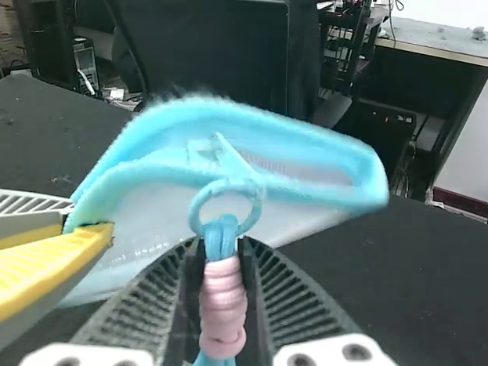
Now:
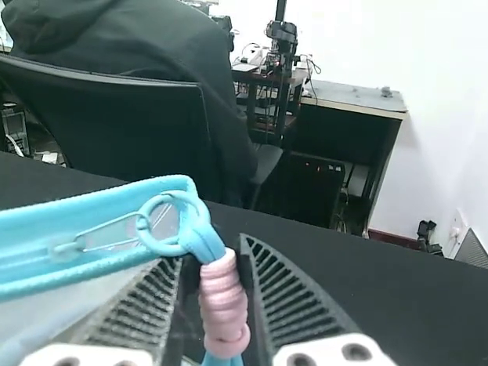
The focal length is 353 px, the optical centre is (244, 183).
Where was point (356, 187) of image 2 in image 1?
[426, 141]
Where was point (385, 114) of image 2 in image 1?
[474, 60]
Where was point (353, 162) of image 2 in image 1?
[427, 113]
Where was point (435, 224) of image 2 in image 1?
out of view
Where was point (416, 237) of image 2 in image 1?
[487, 200]
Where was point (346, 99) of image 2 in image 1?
[430, 41]
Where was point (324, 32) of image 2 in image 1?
out of view
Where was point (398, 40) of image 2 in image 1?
out of view
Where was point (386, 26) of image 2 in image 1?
out of view
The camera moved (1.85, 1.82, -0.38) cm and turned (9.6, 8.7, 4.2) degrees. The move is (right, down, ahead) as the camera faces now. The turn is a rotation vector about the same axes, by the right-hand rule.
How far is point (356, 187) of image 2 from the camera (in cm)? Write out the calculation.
Same point in image 1: (426, 141)
Lens distortion: small
Corrected for the turn = (426, 141) rotated by (-9.6, -8.7, -4.2) degrees = (360, 191)
Shift in x = 360 − 356 = 4 px, too small to triangulate
Depth by eye ≈ 168.9 cm
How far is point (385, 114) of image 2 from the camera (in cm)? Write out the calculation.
Same point in image 1: (474, 60)
Lens distortion: small
Corrected for the turn = (474, 60) rotated by (-9.6, -8.7, -4.2) degrees = (390, 117)
Shift in x = 390 − 385 = 5 px, too small to triangulate
Depth by eye ≈ 132.7 cm
